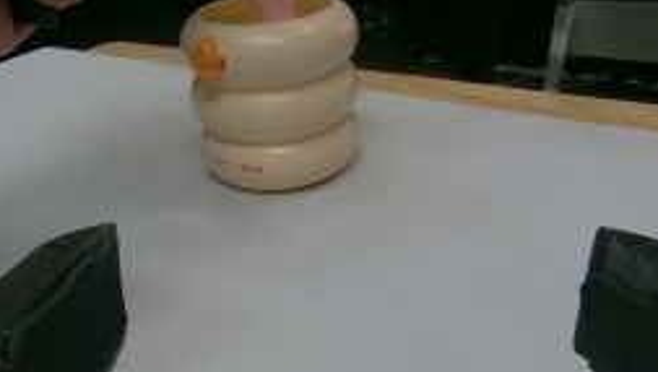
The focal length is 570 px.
point 295,368 to the holder at 274,89 dist (cm) = 15
point 422,40 ↔ point 321,251 distance (cm) = 192
